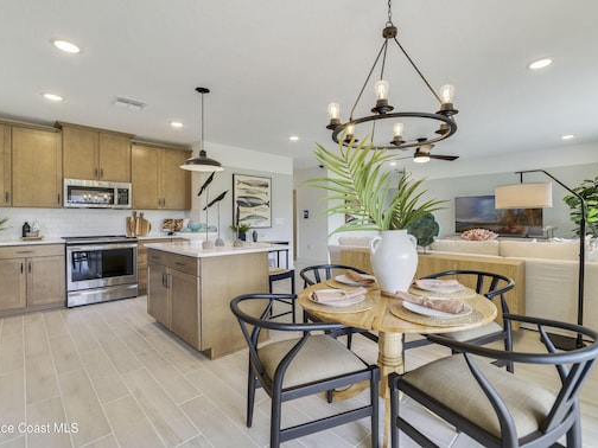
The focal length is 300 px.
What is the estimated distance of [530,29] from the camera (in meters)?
2.06

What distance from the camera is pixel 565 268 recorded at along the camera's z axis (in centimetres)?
268

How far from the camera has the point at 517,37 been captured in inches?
85.0

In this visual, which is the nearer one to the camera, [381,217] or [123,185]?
[381,217]

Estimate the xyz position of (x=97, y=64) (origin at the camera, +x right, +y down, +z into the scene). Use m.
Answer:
(-1.71, -1.37, 2.71)

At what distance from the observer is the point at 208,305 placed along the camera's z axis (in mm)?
2515

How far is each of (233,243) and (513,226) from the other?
6.10m

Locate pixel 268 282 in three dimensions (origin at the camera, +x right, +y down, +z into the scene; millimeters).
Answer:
(-272, 552, 2874)

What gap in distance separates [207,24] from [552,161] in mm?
6769

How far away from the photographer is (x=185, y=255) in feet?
8.52

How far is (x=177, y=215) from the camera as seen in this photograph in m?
5.65

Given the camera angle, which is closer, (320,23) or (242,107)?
(320,23)

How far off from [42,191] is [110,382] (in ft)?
10.8

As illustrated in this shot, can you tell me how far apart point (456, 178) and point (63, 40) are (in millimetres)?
7242

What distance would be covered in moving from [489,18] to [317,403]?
2.76 metres

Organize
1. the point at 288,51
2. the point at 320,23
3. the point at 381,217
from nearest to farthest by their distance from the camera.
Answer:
the point at 381,217 → the point at 320,23 → the point at 288,51

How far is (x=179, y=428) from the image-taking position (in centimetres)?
173

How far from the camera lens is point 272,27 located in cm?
214

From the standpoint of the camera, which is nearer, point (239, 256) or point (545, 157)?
point (239, 256)

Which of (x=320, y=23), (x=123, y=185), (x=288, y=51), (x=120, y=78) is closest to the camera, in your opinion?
(x=320, y=23)

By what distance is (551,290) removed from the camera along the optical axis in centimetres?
275

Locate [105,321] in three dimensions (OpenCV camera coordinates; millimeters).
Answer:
(-2145, 1092, 3524)

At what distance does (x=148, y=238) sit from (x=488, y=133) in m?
5.52
